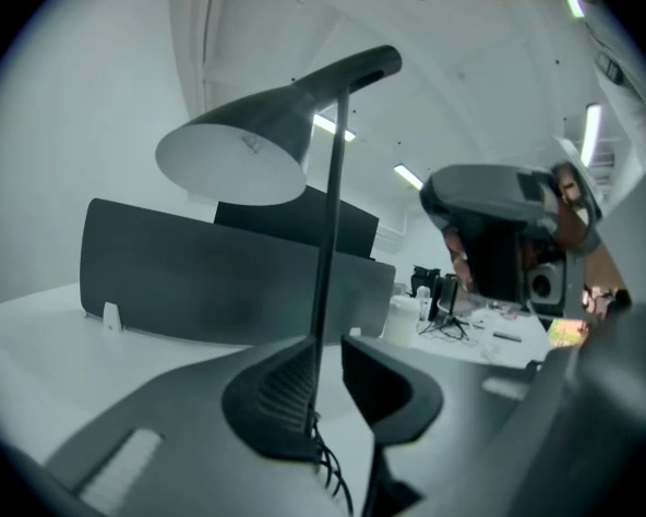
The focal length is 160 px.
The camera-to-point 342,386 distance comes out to 263 millimeters.
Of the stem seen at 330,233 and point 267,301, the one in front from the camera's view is the stem seen at 330,233.
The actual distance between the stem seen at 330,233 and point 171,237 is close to 322 millimeters.
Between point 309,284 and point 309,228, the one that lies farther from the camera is point 309,228.
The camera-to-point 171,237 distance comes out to 249 millimeters.
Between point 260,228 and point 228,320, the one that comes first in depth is point 228,320.
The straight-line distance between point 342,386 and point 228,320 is 265 millimeters.
